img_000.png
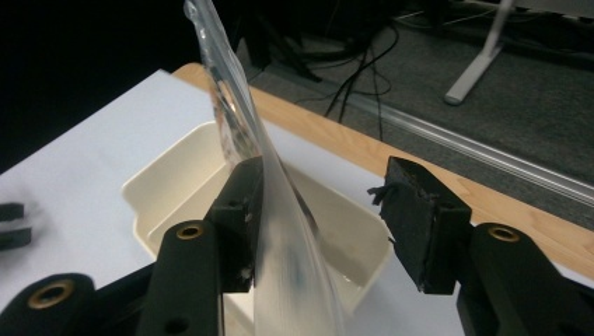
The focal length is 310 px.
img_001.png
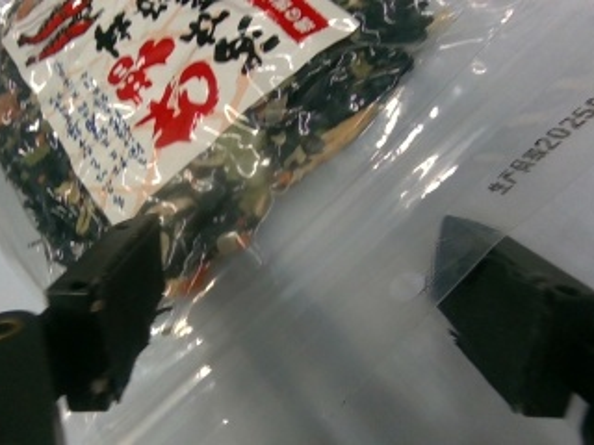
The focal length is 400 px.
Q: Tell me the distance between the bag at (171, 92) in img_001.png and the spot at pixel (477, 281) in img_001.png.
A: roughly 0.11 m
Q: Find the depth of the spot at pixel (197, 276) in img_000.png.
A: roughly 0.06 m
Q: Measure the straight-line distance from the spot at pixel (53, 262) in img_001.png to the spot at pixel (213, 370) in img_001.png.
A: roughly 0.07 m
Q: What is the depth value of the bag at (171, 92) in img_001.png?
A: roughly 0.13 m
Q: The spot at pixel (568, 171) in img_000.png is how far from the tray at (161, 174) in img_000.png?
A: roughly 1.30 m
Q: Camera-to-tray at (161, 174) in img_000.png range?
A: roughly 0.32 m
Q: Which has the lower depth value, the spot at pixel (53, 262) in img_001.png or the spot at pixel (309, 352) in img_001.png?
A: the spot at pixel (309, 352) in img_001.png
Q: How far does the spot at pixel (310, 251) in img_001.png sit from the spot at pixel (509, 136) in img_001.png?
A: roughly 0.06 m
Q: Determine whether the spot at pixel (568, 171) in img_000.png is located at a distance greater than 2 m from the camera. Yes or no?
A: no
